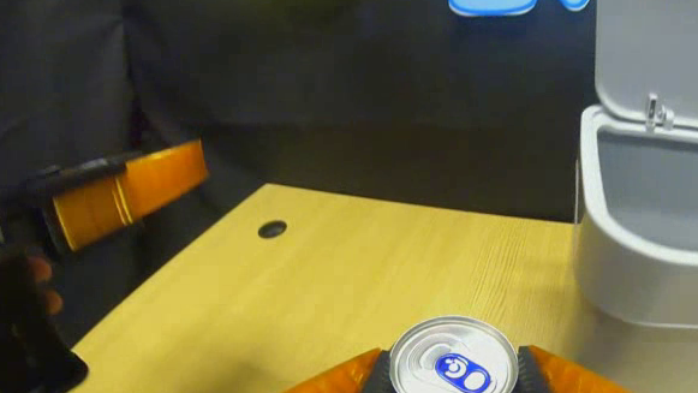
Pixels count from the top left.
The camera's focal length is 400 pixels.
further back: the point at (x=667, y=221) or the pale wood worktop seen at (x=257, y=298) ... The pale wood worktop seen at (x=257, y=298)
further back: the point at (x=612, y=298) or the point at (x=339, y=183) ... The point at (x=339, y=183)
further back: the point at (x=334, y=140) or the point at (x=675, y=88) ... The point at (x=334, y=140)
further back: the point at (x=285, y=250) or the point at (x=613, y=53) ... The point at (x=285, y=250)
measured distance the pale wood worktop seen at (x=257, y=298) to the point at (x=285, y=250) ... 0.11 metres
